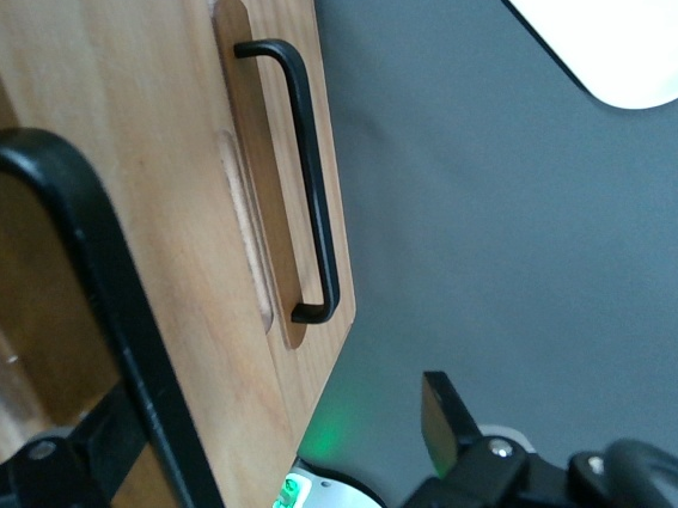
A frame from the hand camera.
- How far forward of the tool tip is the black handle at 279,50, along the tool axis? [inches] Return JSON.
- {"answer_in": 3.2}
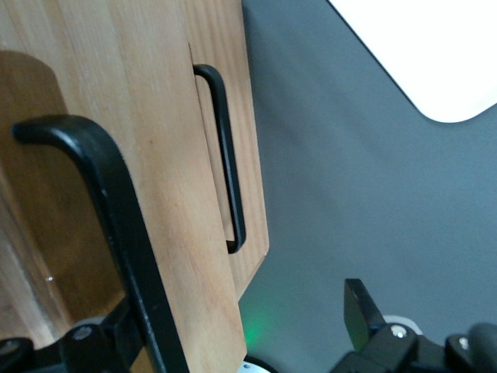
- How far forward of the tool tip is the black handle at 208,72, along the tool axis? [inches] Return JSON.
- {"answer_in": 3.7}
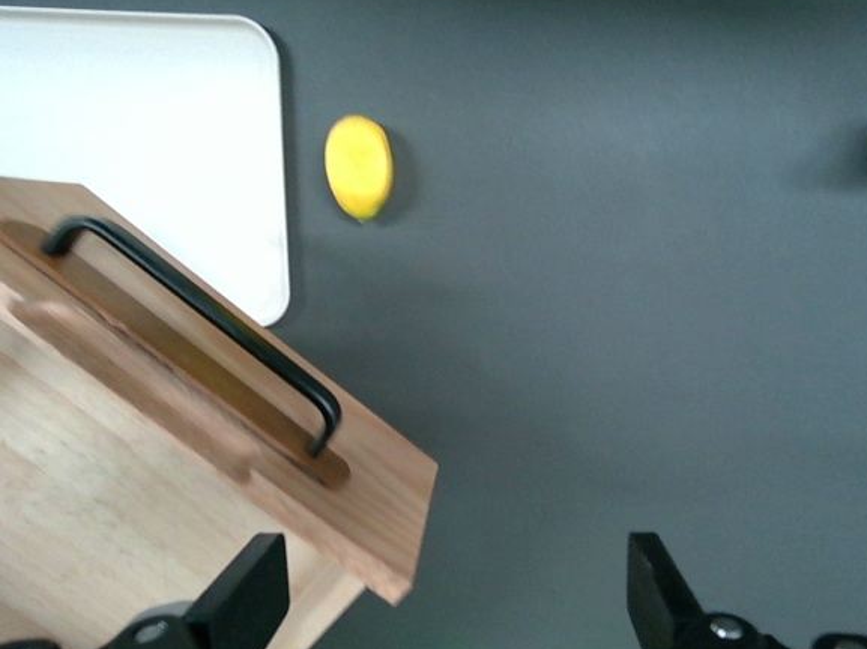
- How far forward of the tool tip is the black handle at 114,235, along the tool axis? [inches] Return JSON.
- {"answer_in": 3.2}
